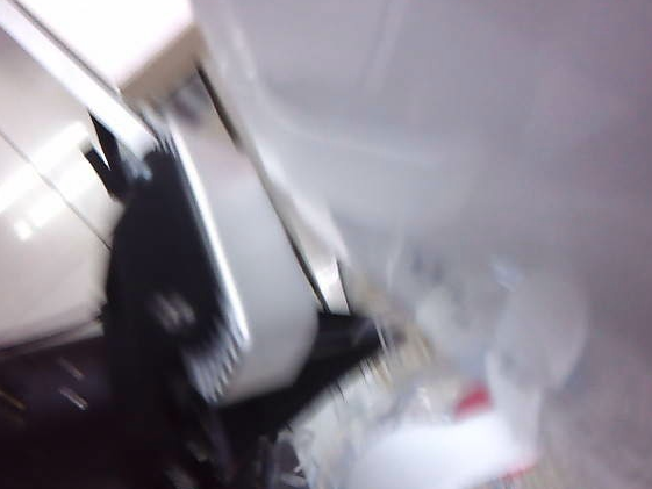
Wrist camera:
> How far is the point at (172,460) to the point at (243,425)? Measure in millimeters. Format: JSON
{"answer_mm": 22}
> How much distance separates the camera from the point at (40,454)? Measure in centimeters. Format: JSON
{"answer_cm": 14.7}
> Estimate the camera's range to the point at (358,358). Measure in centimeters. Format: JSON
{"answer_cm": 20.0}
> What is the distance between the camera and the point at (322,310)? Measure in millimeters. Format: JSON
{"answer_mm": 208}
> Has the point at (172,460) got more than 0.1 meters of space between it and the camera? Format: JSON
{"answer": true}
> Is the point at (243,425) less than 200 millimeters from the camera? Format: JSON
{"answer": true}
